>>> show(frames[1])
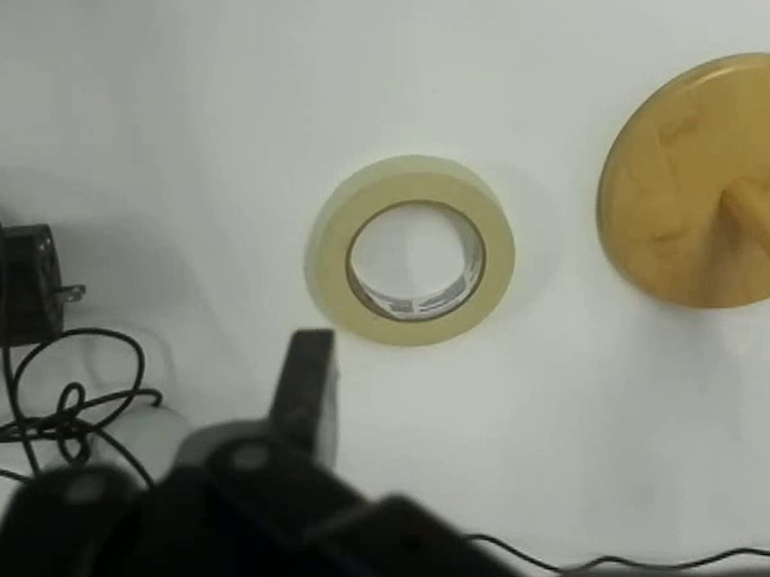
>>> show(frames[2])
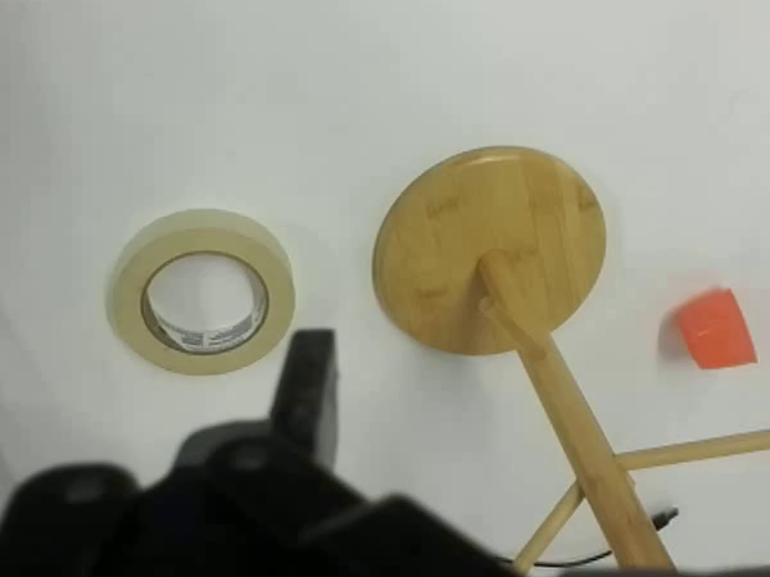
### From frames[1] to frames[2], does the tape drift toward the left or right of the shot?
Left.

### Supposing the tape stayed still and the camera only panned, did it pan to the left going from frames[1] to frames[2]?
No.

